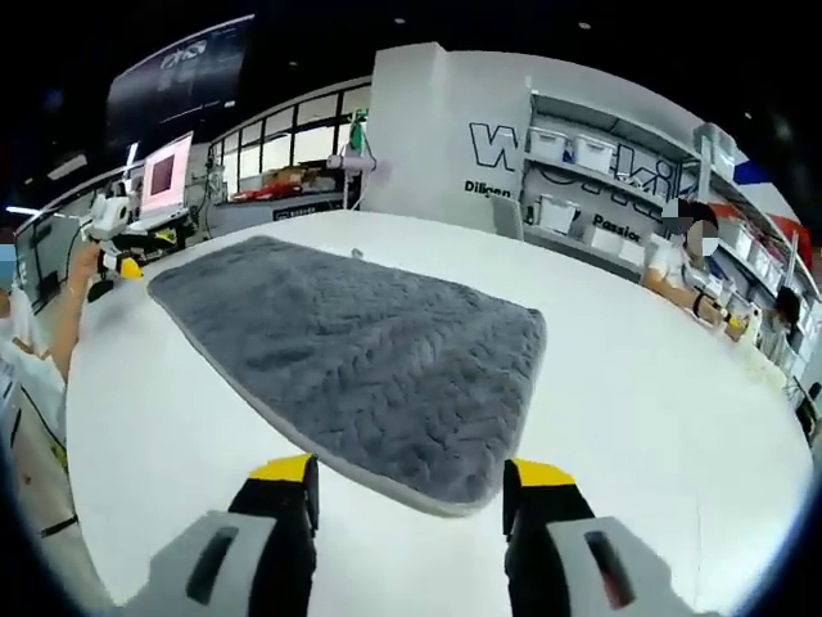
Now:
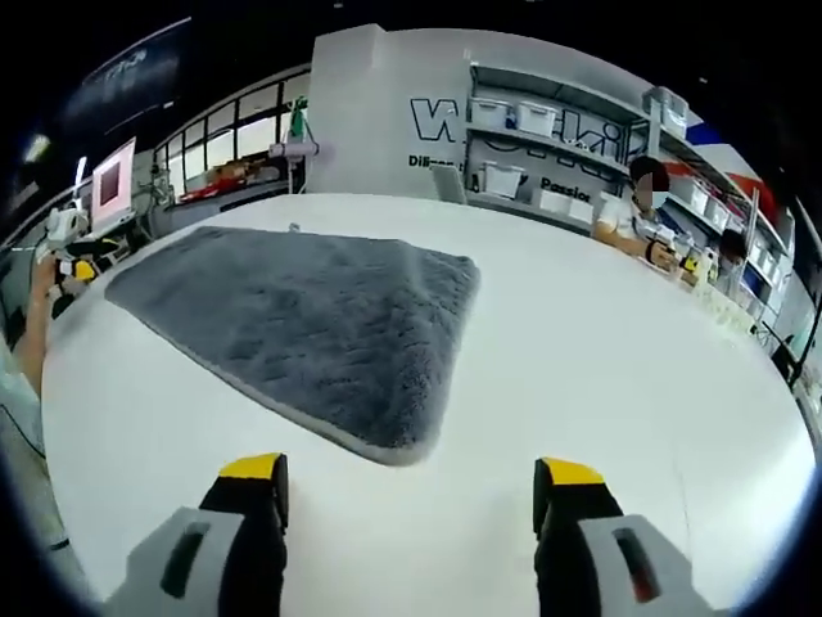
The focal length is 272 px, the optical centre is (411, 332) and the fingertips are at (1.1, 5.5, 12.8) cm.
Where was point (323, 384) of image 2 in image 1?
[376, 436]
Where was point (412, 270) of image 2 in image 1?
[483, 323]
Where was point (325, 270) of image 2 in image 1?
[388, 308]
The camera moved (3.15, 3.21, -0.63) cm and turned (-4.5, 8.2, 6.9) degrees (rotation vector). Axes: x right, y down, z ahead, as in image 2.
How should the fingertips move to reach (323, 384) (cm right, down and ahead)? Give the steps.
In image 1: (376, 436)
Lens distortion: too large to triangulate
Depth ≈ 17.4 cm
Right of the camera ≈ -6.0 cm
Down from the camera ≈ 3.5 cm
Offset = (right, down, depth) - fingertips = (-6.0, 3.5, 17.4) - (1.1, 5.5, 12.8) = (-7.1, -2.0, 4.6) cm
Between the fingers? no
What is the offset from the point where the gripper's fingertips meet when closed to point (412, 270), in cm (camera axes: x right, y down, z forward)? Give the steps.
In image 1: (483, 323)
Lens distortion: small
Without the rotation = (483, 323) rotated by (4.5, -8.2, -6.9) degrees = (440, 296)
Shift in x = 440 - 412 = 28 px
Pixels from centre = 440 - 411 = 29 px
Depth = (focal length × move right - pixels from centre × move ahead) / shift = (272 × 3.15 - 29 × (-0.63)) / 28 = (856.8 - (-18.27)) / 28 = 875.07 / 28 = 31.3 cm
Right of the camera ≈ 0.1 cm
Down from the camera ≈ -7.3 cm
Offset = (right, down, depth) - fingertips = (0.1, -7.3, 31.3) - (1.1, 5.5, 12.8) = (-1.0, -12.8, 18.5) cm
Between the fingers? no
